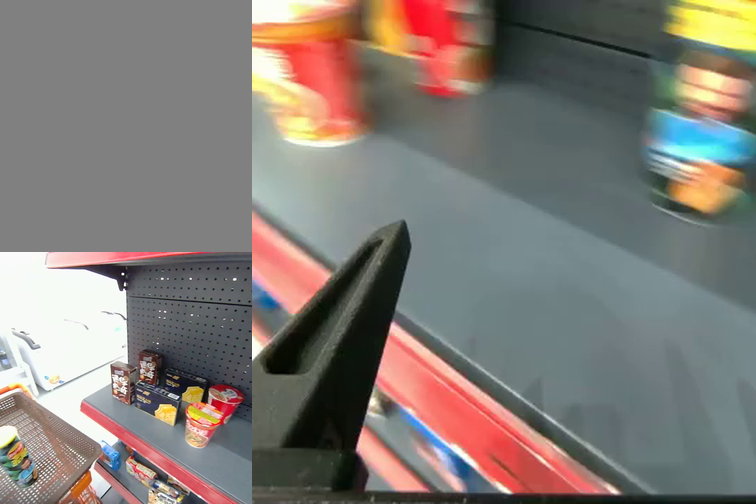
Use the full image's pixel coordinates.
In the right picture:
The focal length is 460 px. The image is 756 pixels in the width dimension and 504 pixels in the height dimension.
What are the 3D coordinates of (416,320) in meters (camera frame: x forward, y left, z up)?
(0.297, 0.053, -0.042)

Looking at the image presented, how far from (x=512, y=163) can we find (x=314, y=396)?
1.148 ft

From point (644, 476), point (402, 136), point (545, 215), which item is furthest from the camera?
point (402, 136)

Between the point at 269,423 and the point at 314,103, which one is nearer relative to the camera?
the point at 269,423

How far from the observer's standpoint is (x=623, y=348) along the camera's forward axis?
26.5 cm

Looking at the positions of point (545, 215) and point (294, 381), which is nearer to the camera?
point (294, 381)

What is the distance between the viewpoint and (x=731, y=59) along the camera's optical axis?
0.26m

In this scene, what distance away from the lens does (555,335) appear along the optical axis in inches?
10.88

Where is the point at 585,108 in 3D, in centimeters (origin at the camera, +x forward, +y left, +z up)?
(47.1, -8.7, 15.0)

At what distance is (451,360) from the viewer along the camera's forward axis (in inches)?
10.92

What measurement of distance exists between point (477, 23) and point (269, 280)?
299 millimetres

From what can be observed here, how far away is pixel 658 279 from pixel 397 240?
0.23 meters

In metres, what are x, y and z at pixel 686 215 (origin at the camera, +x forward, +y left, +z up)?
(0.343, -0.143, 0.029)

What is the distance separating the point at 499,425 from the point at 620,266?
0.431ft

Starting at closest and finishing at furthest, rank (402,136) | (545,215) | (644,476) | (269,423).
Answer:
1. (269,423)
2. (644,476)
3. (545,215)
4. (402,136)

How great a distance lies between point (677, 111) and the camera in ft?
0.99

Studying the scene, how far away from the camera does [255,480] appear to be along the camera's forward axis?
0.06 m

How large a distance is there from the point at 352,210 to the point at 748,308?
0.978 feet

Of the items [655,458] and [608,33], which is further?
[608,33]

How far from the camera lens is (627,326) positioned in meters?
0.28

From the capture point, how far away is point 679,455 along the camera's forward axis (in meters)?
0.22

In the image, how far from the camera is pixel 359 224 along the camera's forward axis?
361 mm

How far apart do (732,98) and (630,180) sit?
0.380 ft
